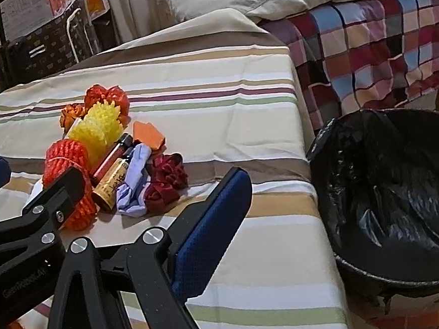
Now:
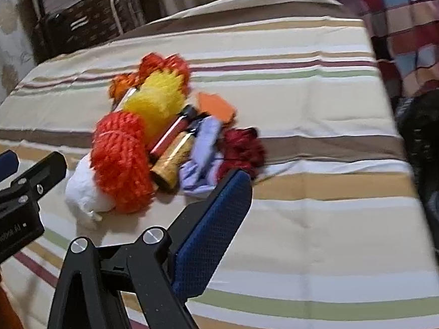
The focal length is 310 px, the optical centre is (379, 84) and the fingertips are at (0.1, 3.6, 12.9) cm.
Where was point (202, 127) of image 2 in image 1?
[134, 153]
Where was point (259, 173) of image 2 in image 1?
[181, 194]
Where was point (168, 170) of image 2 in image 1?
[107, 192]
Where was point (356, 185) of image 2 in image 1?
[264, 205]
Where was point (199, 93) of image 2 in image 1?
[135, 122]
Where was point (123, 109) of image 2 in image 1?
[69, 138]
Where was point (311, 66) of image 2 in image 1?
[234, 95]
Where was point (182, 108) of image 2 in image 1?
[120, 136]
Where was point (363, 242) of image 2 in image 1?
[266, 256]
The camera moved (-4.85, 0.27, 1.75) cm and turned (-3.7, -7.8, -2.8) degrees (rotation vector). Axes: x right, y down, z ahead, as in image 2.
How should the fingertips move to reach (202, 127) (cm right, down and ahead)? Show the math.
Match in image 1: (134, 153)
Lens distortion: too large to triangulate
Estimated depth ≈ 23.0 cm
Right of the camera ≈ -14.9 cm
Down from the camera ≈ 3.6 cm
From the fingertips = (right, down, depth) − fingertips = (-14.9, 3.6, 23.0) − (0.1, 3.6, 12.9) = (-15.0, 0.0, 10.1) cm
Between the fingers? no
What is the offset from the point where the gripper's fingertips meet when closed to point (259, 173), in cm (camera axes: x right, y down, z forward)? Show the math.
Match in image 1: (181, 194)
Lens distortion: too large to triangulate
Estimated depth ≈ 22.3 cm
Right of the camera ≈ -9.4 cm
Down from the camera ≈ 7.0 cm
From the fingertips = (right, down, depth) − fingertips = (-9.4, 7.0, 22.3) − (0.1, 3.6, 12.9) = (-9.5, 3.4, 9.4) cm
Between the fingers? no
